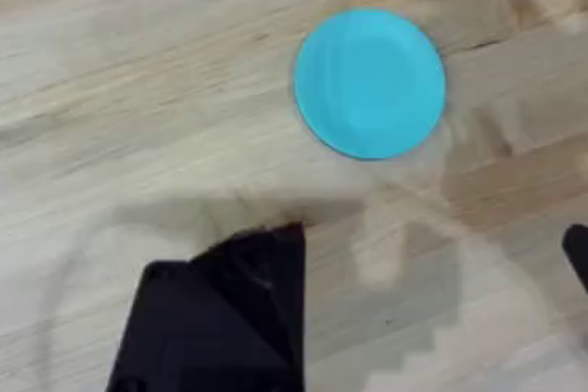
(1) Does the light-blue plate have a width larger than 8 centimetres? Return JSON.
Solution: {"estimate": true}
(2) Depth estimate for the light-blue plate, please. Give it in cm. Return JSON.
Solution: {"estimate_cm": 43.3}
